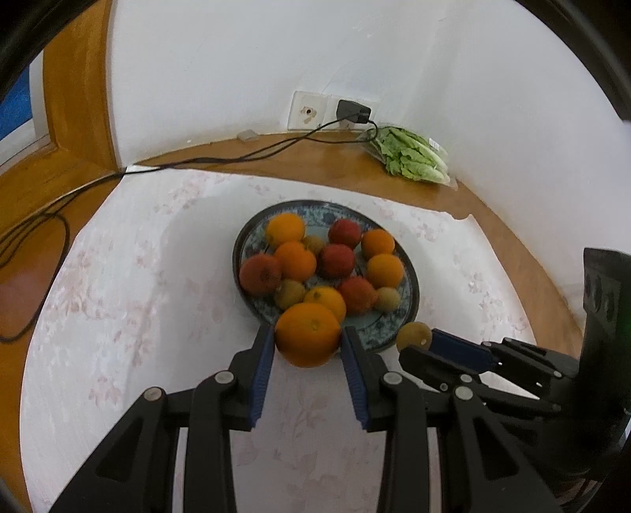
Q: What is the depth value of the plate located at <412, 294>?
[A] 215 mm
[B] 122 mm
[C] 378 mm
A: A
Q: Check whether the distance from the camera to the wooden table located at <347, 166> exceeds 800 mm.
[A] No
[B] Yes
A: A
Q: Could you estimate how far the white floral tablecloth located at <118, 316> is from the camera?
[A] 91 mm
[B] 150 mm
[C] 55 mm
[D] 33 mm
A: B
Q: If you stretched a string from the white floral tablecloth located at <118, 316> straight to the spot at <350, 440>, how long would it be?
[A] 122 mm
[B] 74 mm
[C] 201 mm
[D] 45 mm
A: C
